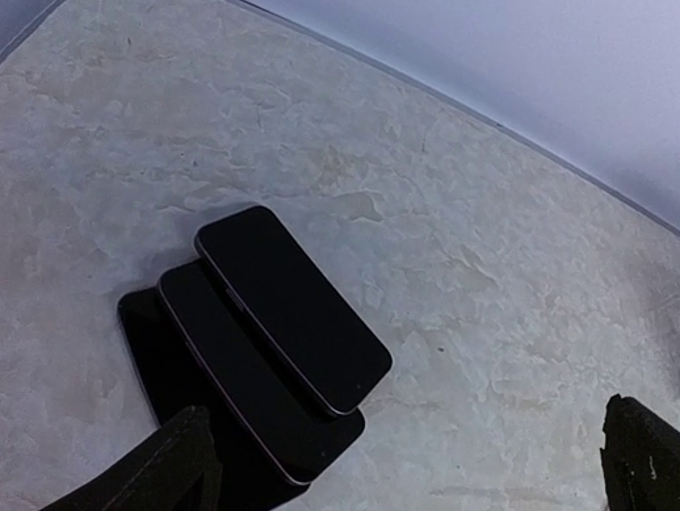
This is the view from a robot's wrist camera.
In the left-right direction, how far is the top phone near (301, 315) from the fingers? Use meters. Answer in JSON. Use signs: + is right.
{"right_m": -0.065}
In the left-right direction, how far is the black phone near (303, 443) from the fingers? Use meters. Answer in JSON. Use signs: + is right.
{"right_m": -0.058}
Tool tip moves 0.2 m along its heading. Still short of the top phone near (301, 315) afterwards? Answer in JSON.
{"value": false}
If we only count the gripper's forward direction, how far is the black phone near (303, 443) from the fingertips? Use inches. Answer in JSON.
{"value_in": 3.6}
